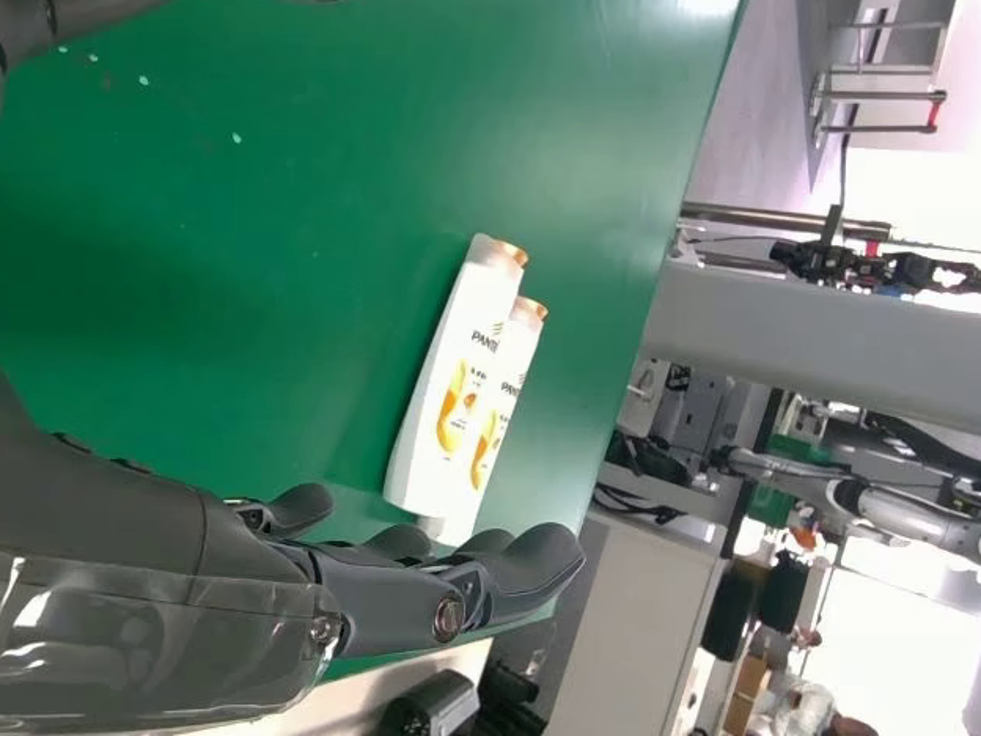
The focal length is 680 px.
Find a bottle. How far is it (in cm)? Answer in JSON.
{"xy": [426, 472], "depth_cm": 45.2}
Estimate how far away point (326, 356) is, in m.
0.38
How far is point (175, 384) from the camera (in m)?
0.31
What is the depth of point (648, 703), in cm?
223.8
